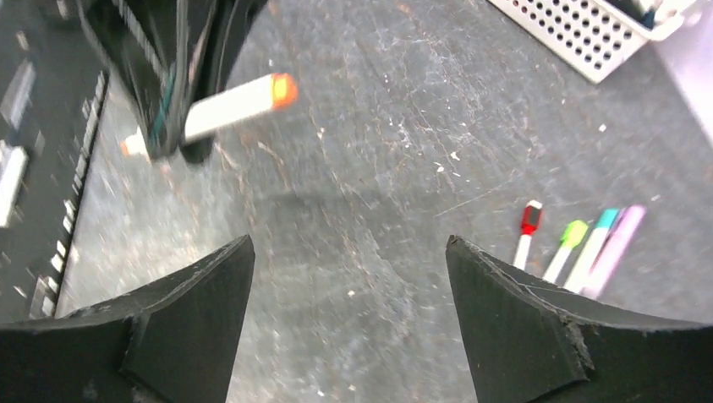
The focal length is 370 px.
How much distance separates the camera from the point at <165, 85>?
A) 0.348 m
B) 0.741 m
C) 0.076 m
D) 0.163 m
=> D)
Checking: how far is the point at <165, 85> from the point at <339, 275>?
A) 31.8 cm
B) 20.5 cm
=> B)
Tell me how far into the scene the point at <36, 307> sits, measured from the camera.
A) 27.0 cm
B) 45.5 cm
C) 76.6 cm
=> A)
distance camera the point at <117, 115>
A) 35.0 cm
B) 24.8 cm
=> A)
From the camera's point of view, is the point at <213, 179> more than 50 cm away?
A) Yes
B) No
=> B)
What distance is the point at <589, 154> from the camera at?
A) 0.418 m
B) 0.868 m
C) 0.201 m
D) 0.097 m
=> A)
